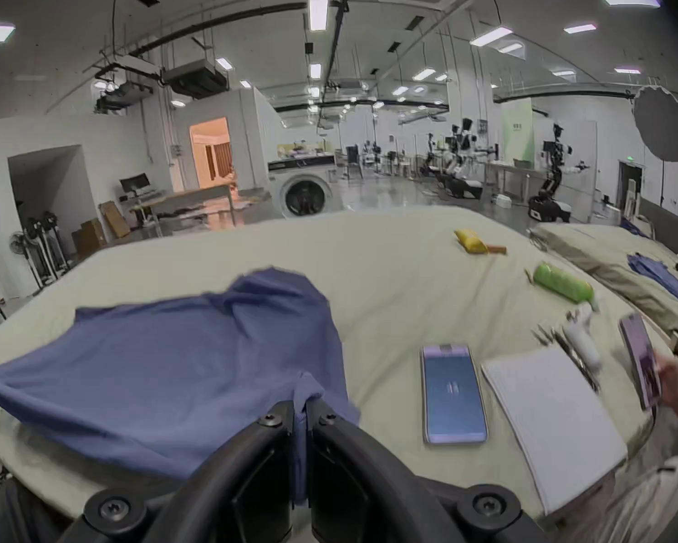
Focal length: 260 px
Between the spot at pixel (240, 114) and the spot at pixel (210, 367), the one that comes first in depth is the spot at pixel (210, 367).
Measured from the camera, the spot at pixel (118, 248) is 104 centimeters away.
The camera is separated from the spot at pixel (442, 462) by 20 centimeters.
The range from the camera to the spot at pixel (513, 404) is 24 centimeters.
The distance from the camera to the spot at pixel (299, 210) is 230 centimeters.
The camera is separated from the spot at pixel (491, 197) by 468 centimeters.
